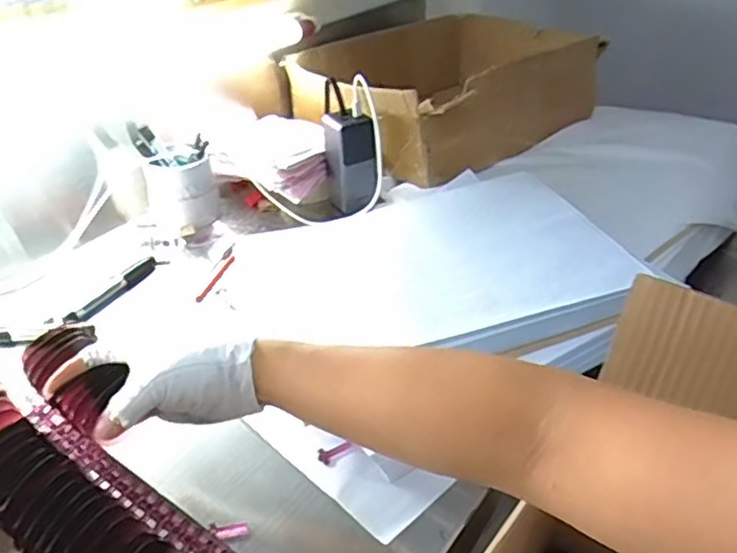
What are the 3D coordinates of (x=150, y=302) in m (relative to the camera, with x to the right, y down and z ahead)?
(-0.247, 0.029, 0.726)

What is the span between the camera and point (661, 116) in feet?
3.670

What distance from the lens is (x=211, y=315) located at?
713mm

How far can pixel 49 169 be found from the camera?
868 millimetres

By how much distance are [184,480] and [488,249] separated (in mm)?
398

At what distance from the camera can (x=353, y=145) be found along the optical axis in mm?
820

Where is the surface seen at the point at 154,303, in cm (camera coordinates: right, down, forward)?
(-24.2, 3.0, 72.7)

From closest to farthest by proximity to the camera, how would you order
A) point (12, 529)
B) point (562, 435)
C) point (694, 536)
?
point (694, 536), point (562, 435), point (12, 529)

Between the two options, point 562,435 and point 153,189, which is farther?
point 153,189

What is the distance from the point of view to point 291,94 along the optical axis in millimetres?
1036

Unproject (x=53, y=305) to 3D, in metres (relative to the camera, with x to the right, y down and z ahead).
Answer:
(-0.350, 0.033, 0.713)

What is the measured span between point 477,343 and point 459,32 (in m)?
0.829

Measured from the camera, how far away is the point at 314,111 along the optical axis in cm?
102.0

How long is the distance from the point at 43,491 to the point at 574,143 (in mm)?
858

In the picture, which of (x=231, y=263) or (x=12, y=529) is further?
(x=231, y=263)

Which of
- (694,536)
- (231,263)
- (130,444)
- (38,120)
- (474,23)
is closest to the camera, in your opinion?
(694,536)

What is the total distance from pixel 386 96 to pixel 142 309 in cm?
40.6

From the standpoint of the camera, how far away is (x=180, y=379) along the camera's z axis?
1.392ft

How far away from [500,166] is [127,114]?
531 millimetres

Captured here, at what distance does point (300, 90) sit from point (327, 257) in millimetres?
379

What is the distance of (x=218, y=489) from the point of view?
56.2cm

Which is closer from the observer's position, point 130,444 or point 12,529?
point 12,529

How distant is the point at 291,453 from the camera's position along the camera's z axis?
53.3 cm
